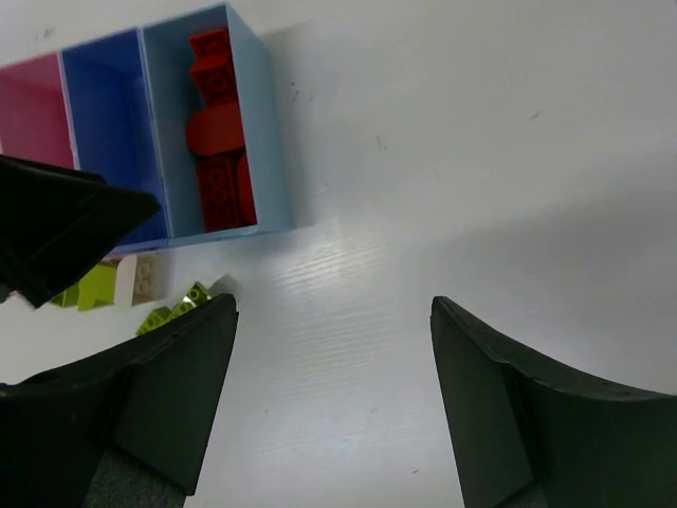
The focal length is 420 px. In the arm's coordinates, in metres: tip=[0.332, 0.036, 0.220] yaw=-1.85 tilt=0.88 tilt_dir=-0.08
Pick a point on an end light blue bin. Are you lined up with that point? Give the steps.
End light blue bin: at (175, 95)
Spot straight below the gripper: (401, 270)
Offset right in the image ≈ -0.178 m
Offset up in the image ≈ 0.143 m
Image right, in the arm's axes = (cos(yaw), sin(yaw)) = (cos(-1.85), sin(-1.85)) = (-0.276, -0.961)
Image up, in the arm's axes = (-sin(yaw), cos(yaw)) = (0.961, -0.276)
Move = offset right × image right + offset up × image up = -0.178 × (-0.276, -0.961) + 0.143 × (0.961, -0.276) = (0.187, 0.132) m
Goal = tip + move = (0.332, 0.036) + (0.187, 0.132) = (0.519, 0.168) m
Length of the move = √(0.187² + 0.132²) = 0.229 m
Lined up (within 0.02 m)? 0.229 ≥ 0.02, so no
